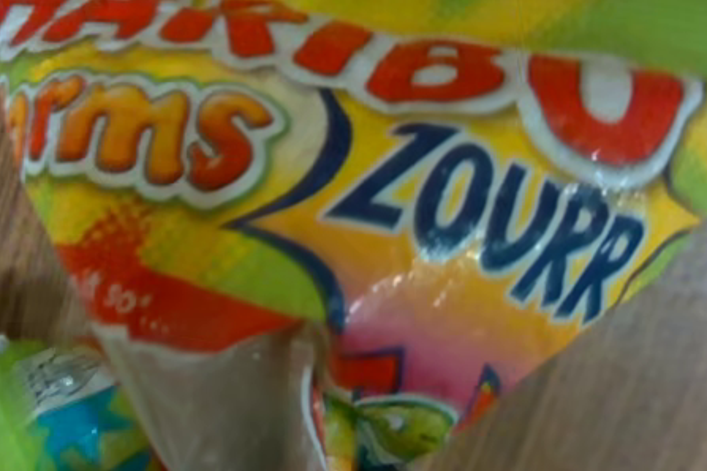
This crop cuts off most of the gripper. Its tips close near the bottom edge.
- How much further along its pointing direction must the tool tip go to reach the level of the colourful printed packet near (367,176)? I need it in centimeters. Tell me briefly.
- About 4.8 cm along the axis.
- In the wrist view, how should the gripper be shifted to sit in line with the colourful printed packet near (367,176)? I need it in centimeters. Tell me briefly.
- Shift it 1.4 cm to the right and 3.9 cm up.
